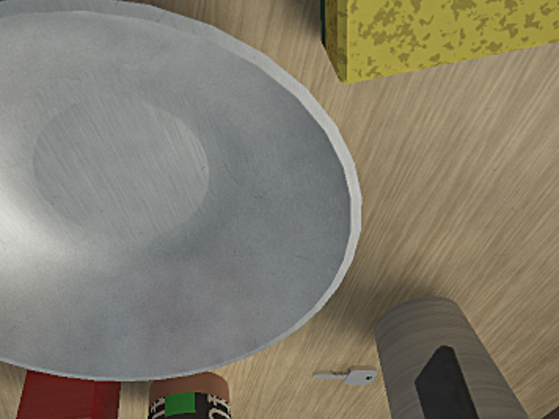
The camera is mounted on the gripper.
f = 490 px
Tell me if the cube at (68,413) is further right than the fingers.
No.
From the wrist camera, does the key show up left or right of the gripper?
Right.
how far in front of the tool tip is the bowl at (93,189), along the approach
85 mm.
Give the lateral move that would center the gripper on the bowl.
43 mm left.
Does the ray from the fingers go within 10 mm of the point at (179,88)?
No.
